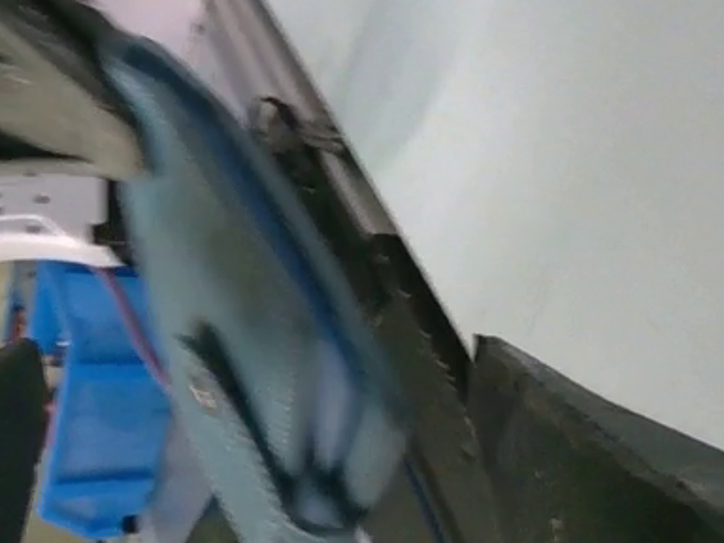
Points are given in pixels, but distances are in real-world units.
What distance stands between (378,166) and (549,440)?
0.41m

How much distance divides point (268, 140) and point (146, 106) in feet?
1.52

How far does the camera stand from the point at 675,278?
0.34 meters

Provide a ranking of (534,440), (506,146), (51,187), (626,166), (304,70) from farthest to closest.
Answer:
(304,70) → (51,187) → (506,146) → (626,166) → (534,440)

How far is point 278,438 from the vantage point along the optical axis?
0.486ft

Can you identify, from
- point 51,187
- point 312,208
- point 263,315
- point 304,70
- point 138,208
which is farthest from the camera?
point 304,70

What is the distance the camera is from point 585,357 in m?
0.37

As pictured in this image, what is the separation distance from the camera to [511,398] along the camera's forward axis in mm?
120

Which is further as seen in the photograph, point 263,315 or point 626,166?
point 626,166

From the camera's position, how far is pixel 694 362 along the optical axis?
0.33m

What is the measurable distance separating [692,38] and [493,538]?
9.60 inches

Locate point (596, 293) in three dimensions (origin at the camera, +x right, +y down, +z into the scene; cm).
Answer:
(10.0, 0.9, 36.8)

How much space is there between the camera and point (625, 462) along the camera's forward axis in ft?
0.30

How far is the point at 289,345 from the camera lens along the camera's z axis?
0.448ft

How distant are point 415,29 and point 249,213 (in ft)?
1.24

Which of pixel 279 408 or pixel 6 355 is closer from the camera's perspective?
pixel 6 355

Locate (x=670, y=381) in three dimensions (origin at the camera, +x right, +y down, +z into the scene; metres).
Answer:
(0.119, 0.043, 0.336)

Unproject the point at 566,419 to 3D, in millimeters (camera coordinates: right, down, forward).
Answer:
(25, 18, 104)

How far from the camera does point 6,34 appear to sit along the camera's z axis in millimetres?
145

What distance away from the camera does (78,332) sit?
0.69m

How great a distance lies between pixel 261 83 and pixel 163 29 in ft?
0.61

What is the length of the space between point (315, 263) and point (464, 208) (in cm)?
31.5

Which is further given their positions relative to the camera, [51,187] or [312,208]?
[312,208]
